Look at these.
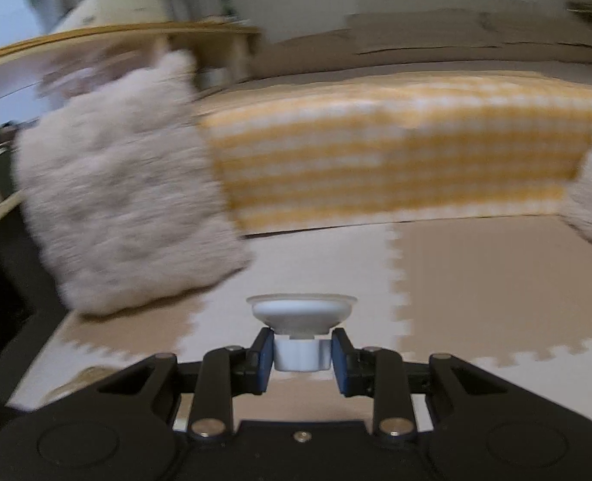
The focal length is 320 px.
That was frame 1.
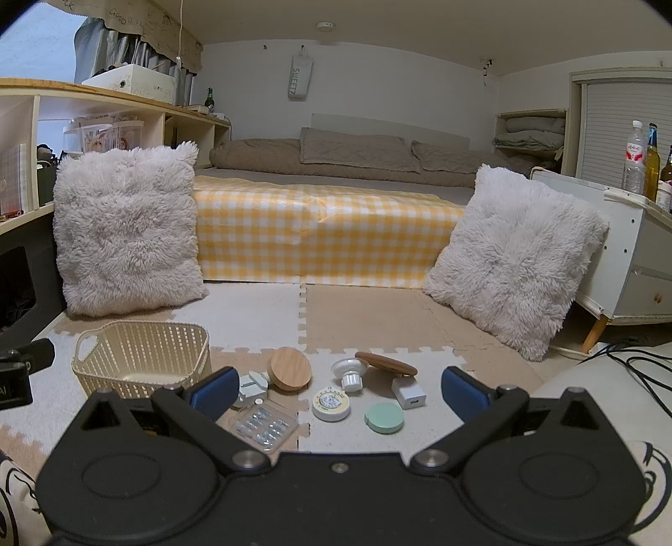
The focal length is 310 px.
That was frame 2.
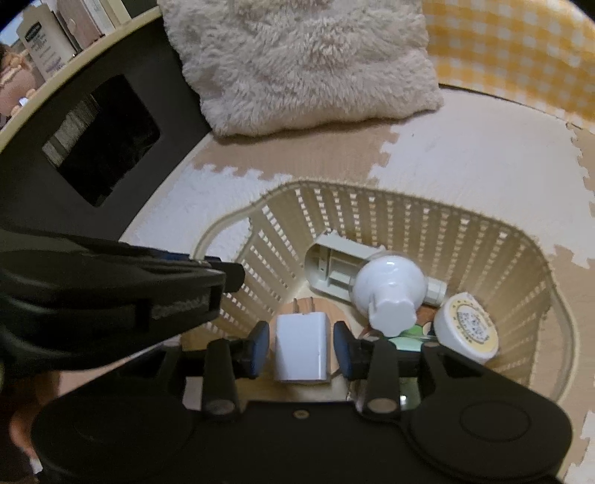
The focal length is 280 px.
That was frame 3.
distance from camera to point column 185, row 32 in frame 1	36.4 inches.
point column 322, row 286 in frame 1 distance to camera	17.2 inches.
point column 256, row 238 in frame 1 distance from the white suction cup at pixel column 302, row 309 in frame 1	19.0 inches.
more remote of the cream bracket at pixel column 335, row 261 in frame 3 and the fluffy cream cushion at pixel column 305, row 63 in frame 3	The fluffy cream cushion.
